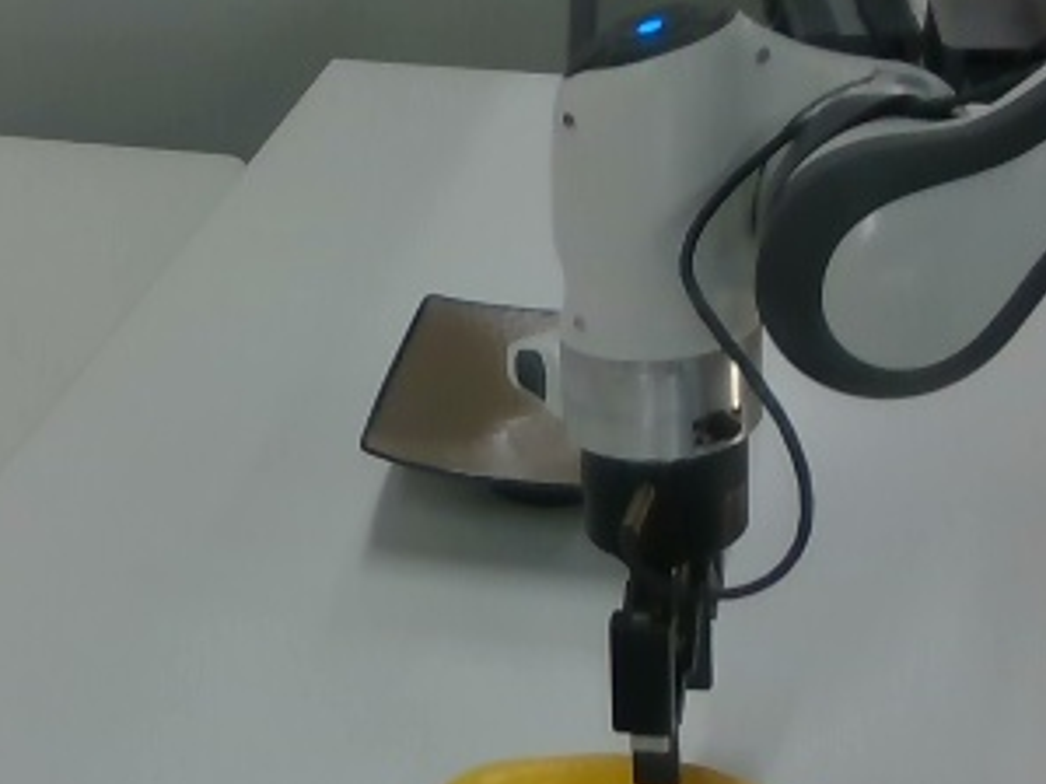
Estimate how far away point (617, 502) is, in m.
0.959
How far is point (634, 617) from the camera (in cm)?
95.1
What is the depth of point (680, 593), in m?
0.975
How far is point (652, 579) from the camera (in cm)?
96.8
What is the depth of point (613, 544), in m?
0.972
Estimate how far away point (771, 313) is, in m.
0.827
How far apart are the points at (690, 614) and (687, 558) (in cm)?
3.5
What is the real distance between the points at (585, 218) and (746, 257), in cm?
7.3
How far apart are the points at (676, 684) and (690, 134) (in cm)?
25.5
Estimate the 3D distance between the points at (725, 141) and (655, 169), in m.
0.031
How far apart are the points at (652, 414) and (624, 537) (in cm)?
6.8
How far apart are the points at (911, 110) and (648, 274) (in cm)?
12.0
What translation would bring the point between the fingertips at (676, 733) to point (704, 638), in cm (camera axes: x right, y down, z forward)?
1.8, -4.7, 1.7
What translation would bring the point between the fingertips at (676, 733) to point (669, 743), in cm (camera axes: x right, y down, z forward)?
-1.5, 0.3, -5.4
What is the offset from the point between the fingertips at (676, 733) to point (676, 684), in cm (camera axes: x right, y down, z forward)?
-1.5, -2.6, -6.9
